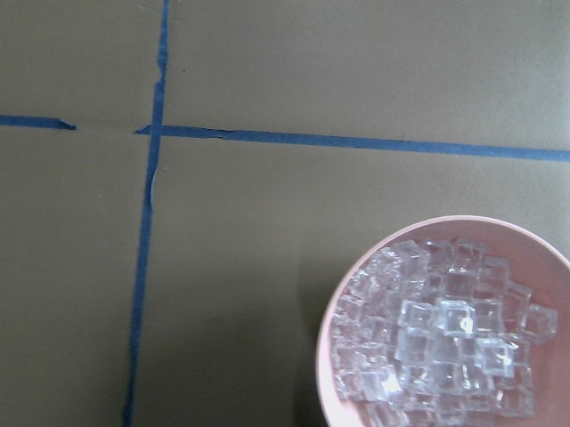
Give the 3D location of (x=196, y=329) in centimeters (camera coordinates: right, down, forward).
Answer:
(-8.2, 10.8, 37.8)

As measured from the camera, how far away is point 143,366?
0.375m

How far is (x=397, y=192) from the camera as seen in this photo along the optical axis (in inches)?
15.21

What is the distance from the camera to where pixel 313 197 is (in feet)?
1.264

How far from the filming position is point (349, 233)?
0.384 meters

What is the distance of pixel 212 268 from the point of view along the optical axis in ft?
1.249

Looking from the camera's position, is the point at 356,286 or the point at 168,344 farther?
the point at 168,344

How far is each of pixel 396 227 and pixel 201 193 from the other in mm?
185

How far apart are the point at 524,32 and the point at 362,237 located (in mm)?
254

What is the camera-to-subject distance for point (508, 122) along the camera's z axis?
1.283 feet

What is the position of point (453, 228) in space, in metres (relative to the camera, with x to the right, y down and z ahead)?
(0.127, 0.012, 0.312)

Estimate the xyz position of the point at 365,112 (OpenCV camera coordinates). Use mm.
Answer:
(75, -94, 390)

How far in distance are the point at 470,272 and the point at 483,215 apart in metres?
0.078

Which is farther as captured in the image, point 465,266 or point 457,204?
point 457,204

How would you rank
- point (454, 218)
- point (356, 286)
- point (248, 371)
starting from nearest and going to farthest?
1. point (454, 218)
2. point (356, 286)
3. point (248, 371)

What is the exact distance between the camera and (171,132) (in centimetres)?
38.6

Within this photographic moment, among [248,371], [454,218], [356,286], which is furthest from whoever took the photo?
[248,371]

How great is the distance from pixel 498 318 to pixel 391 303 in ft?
0.277

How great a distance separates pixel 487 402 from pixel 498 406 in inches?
0.47

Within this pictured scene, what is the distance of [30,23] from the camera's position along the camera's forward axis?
389mm

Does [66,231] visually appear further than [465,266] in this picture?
Yes

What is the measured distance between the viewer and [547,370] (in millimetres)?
326

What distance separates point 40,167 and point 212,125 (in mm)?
164
